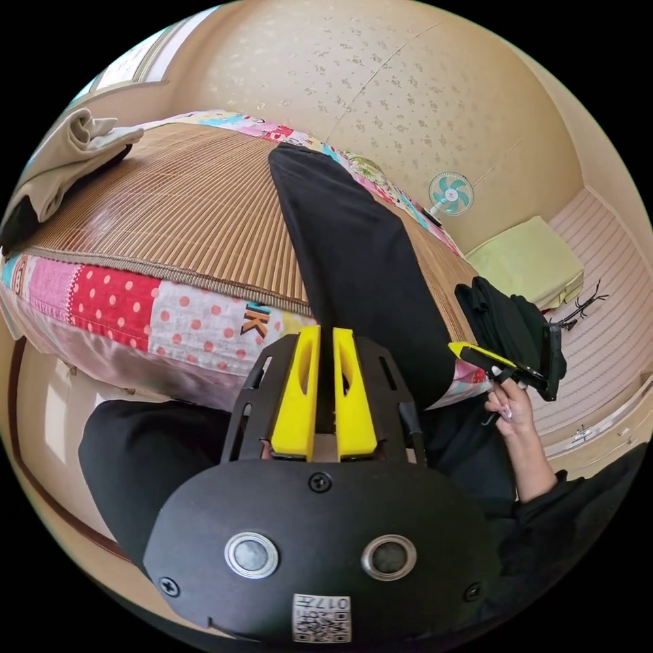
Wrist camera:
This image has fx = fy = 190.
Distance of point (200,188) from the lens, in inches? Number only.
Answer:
8.4
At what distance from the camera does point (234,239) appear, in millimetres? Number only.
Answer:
198
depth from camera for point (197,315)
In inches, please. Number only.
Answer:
5.9
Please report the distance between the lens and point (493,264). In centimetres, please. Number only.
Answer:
166.2
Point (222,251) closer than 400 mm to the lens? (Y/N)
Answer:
Y.
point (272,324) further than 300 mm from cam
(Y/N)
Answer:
N.
